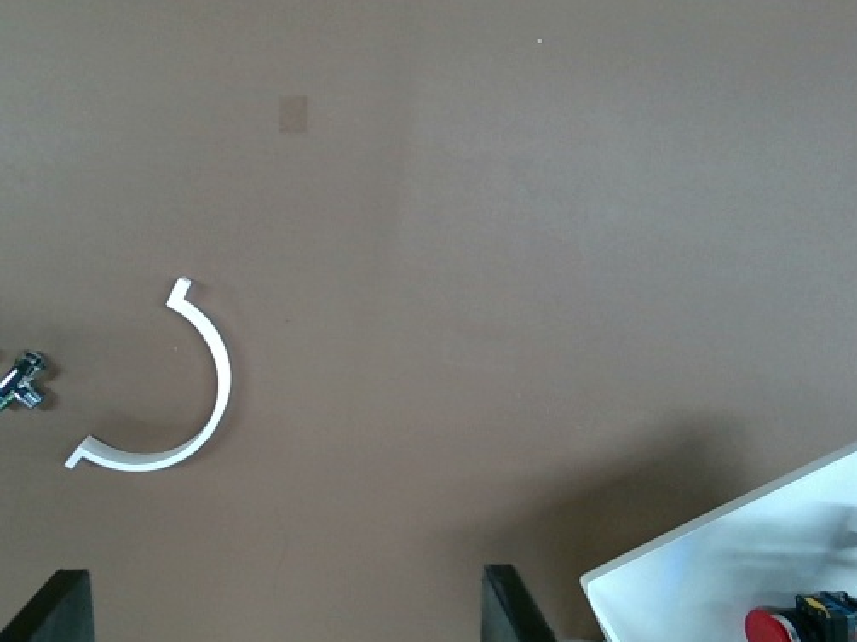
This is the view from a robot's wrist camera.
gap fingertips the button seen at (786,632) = 44.7 cm
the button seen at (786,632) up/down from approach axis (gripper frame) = 16.5 cm down
